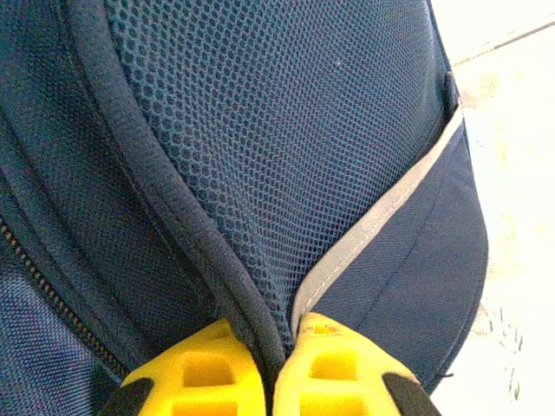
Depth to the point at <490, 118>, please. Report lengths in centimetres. Close to 53.8 centimetres.
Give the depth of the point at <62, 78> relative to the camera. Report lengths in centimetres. It's roughly 7.1 centimetres from the lens.
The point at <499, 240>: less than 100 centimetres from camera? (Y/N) Y
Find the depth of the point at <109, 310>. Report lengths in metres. About 0.087 metres.
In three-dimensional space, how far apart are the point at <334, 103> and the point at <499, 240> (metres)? Estimated: 0.507 metres.
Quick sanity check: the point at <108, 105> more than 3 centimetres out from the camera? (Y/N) Y
